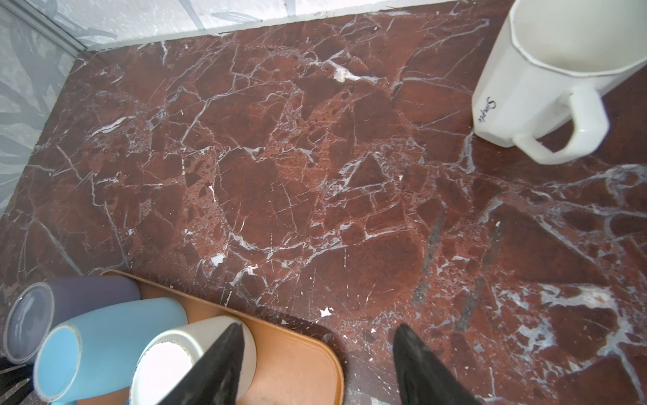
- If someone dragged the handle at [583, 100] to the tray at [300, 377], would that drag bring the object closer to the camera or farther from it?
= farther
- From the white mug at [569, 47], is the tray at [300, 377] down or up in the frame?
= down
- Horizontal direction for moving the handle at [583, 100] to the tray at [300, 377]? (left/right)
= left
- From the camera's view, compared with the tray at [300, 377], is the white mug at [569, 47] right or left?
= right
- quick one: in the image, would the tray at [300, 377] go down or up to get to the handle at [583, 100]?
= up
